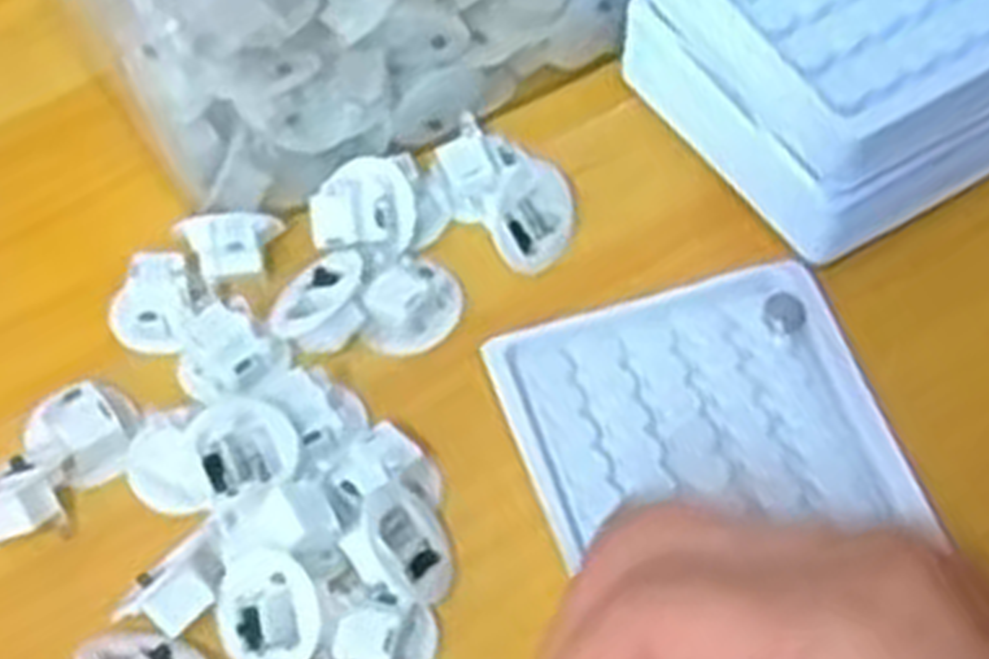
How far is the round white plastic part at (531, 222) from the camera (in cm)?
50.2
